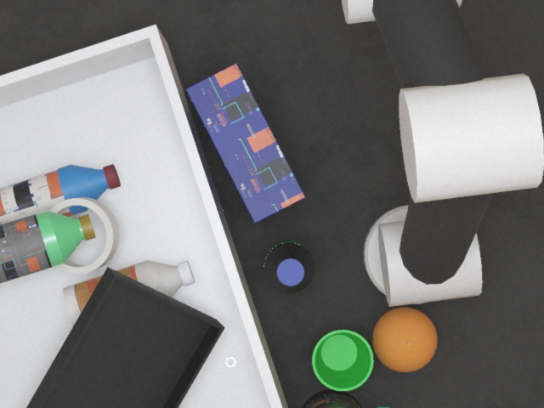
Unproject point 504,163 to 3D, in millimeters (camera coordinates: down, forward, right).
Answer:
(-32, 1050, 186)

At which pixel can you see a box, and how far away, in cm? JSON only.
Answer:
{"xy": [246, 143], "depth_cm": 144.9}

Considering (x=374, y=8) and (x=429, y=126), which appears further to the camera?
(x=374, y=8)

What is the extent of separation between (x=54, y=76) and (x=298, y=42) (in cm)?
31.9

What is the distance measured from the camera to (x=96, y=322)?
1.531 metres

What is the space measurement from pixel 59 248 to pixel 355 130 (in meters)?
0.412

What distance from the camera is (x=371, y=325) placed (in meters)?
1.679

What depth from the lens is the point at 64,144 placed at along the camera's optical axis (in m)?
1.676

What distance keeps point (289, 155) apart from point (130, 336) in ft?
1.037

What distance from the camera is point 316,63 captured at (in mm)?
1679

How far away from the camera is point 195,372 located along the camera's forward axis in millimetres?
1572

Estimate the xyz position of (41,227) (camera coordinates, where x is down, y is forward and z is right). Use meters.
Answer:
(0.027, 1.537, -0.271)

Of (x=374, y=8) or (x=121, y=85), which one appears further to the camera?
(x=121, y=85)

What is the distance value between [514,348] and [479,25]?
0.416m

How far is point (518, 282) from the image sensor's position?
167.9 cm

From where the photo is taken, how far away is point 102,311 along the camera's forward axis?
1530 millimetres

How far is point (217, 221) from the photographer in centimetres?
150.9

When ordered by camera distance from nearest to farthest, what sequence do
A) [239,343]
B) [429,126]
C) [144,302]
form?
[429,126] → [144,302] → [239,343]
